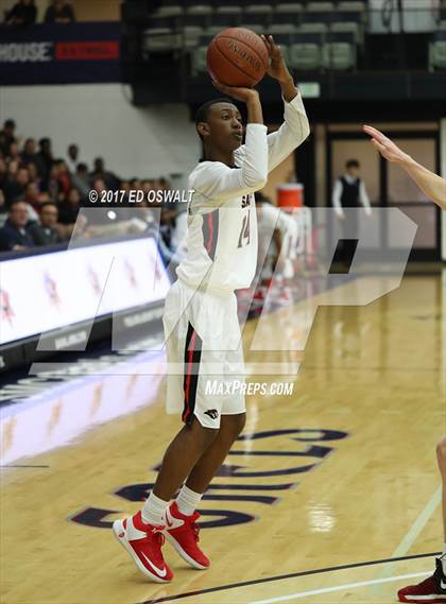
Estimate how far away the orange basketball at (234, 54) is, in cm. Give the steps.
Endpoints: (206, 57), (269, 57)
Real size ≈ 28.0 cm
Apparent size = 269 - 206 = 63 px
Focal length ≈ 1260 px
Distance from the camera = focal length * real size / apparent size = 1260 * 28.0 / 63 = 560.0 cm
